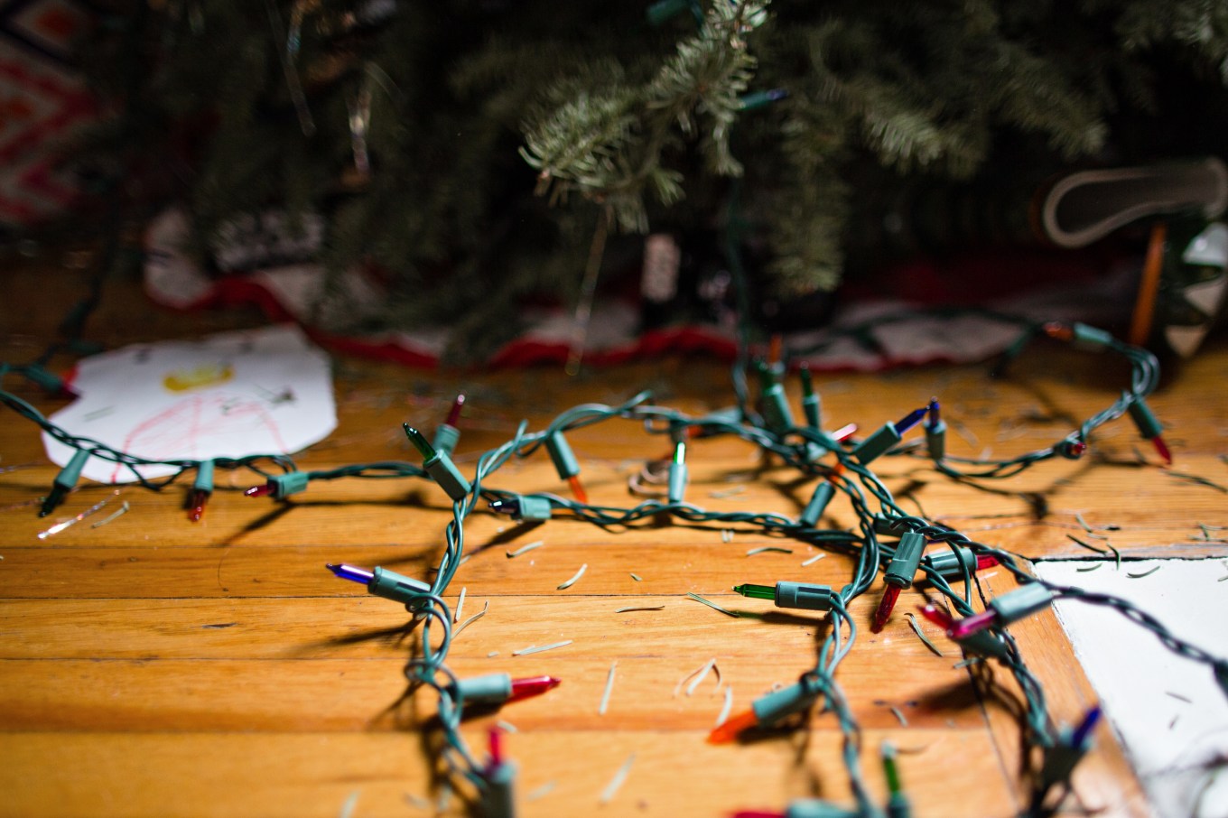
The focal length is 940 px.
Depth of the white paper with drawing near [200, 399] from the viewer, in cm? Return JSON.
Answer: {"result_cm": 56.8}
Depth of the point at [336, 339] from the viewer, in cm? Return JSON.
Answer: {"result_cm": 64.4}
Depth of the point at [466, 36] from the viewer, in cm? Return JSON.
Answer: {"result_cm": 59.4}
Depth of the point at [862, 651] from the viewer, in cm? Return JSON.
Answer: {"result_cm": 39.0}
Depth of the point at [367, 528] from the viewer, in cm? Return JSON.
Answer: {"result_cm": 46.9}
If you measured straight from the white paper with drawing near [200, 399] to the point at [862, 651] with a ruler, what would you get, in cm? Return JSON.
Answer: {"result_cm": 40.9}
